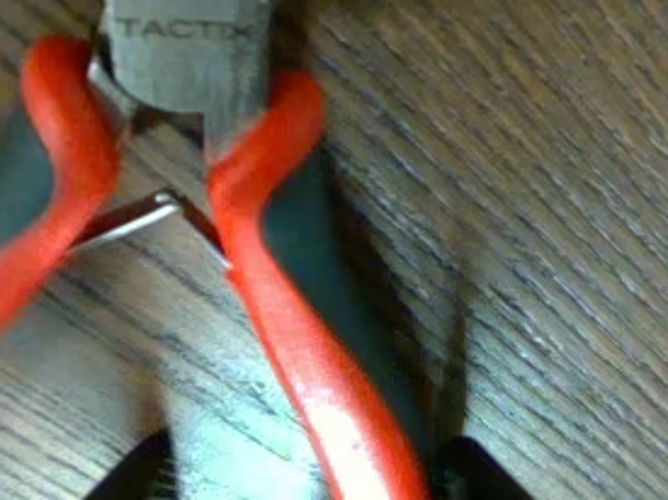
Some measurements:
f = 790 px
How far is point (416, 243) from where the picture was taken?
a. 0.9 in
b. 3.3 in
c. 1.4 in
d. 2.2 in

b.

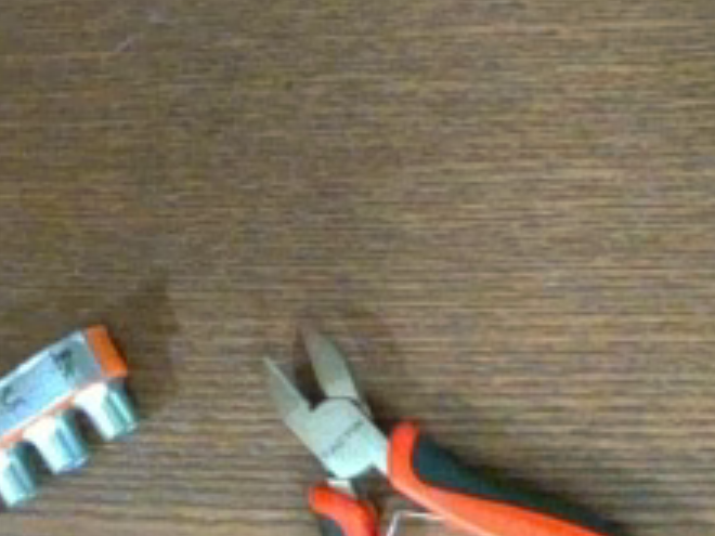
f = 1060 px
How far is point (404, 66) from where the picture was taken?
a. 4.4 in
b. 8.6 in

b.

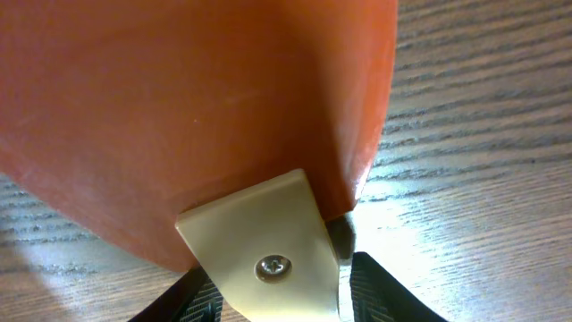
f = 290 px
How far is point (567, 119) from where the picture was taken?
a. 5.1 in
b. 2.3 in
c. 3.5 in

c.

